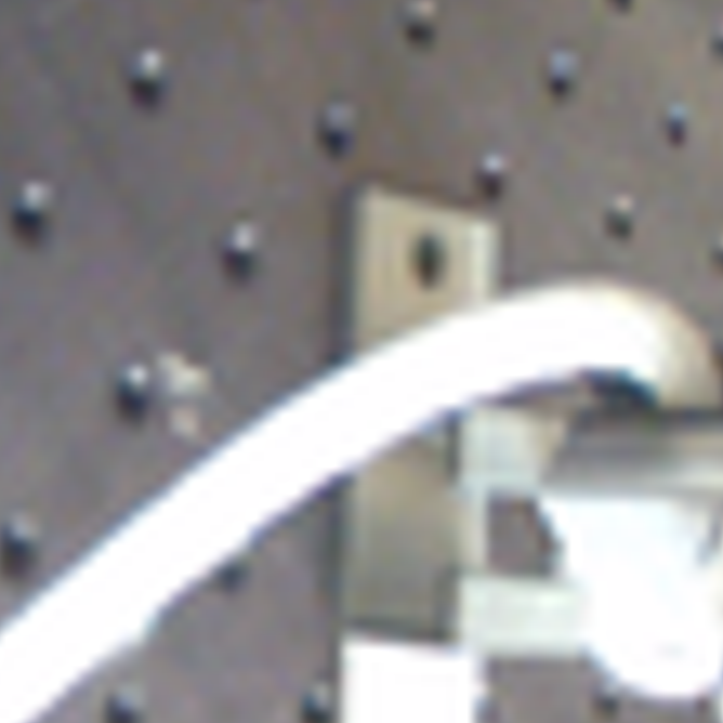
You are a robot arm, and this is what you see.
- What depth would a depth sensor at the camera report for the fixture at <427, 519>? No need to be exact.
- About 222 millimeters
